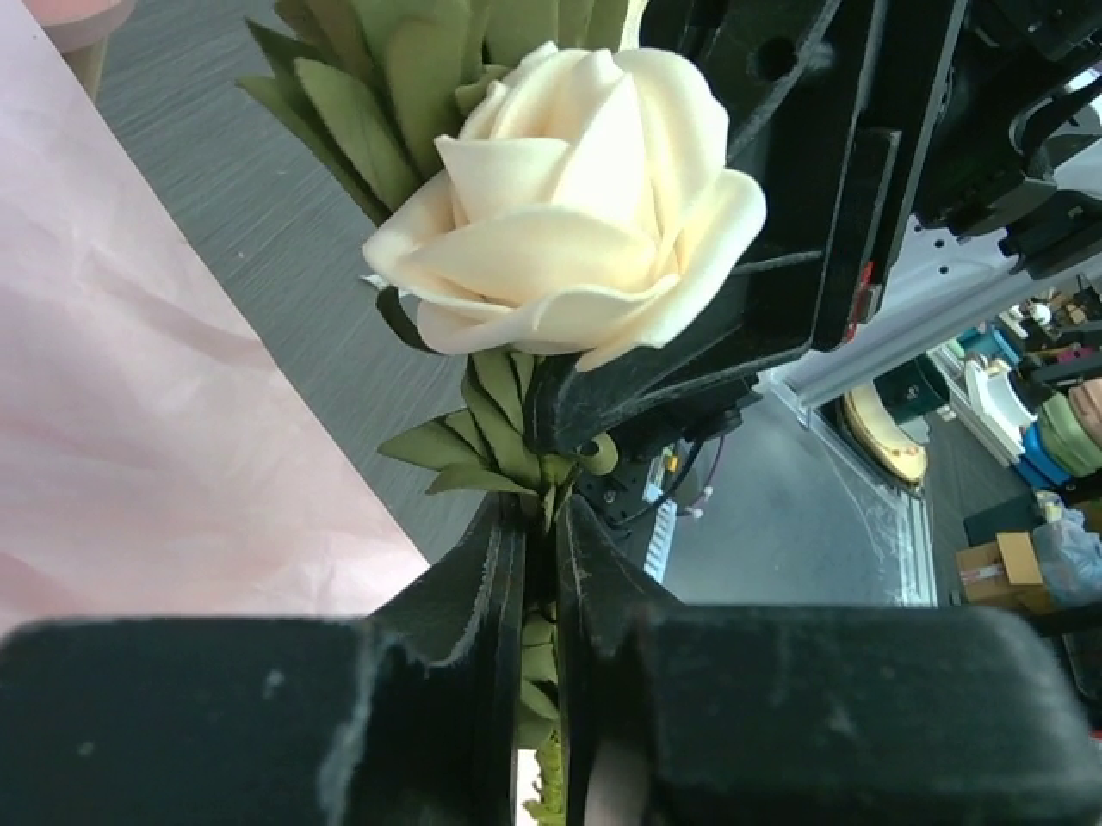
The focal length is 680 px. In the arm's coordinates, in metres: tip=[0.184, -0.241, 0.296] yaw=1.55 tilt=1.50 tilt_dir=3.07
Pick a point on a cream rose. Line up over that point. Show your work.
Cream rose: at (582, 222)
Where the gripper would land: (212, 710)
Gap right in the image ≈ -0.042 m, ignoring height (the point only appears right of the landing spot because of the viewpoint)
Gap up in the image ≈ -0.004 m
Image right, in the arm's axes = (cos(yaw), sin(yaw)) = (cos(1.55), sin(1.55)) = (0.021, 1.000)
Image up, in the arm's axes = (-sin(yaw), cos(yaw)) = (-1.000, 0.021)
Move = gap right × image right + gap up × image up = -0.042 × (0.021, 1.000) + (-0.004) × (-1.000, 0.021) = (0.003, -0.042) m
Target = tip + move = (0.184, -0.241) + (0.003, -0.042) = (0.187, -0.283) m
Distance to move = √(0.003² + (-0.042)²) = 0.042 m
Lined up before moving (within 0.02 m)? 0.042 ≥ 0.02, so no
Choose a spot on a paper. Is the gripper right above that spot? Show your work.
Paper: at (174, 482)
Where the gripper would land: (212, 710)
Gap right in the image ≈ -0.056 m
Gap up in the image ≈ 0.078 m
Image right, in the arm's axes = (cos(yaw), sin(yaw)) = (cos(1.55), sin(1.55)) = (0.021, 1.000)
Image up, in the arm's axes = (-sin(yaw), cos(yaw)) = (-1.000, 0.021)
Move = gap right × image right + gap up × image up = -0.056 × (0.021, 1.000) + 0.078 × (-1.000, 0.021) = (-0.079, -0.054) m
Target = tip + move = (0.184, -0.241) + (-0.079, -0.054) = (0.105, -0.295) m
Distance to move = √((-0.079)² + (-0.054)²) = 0.096 m
Lined up (within 0.02 m)? 0.096 ≥ 0.02, so no
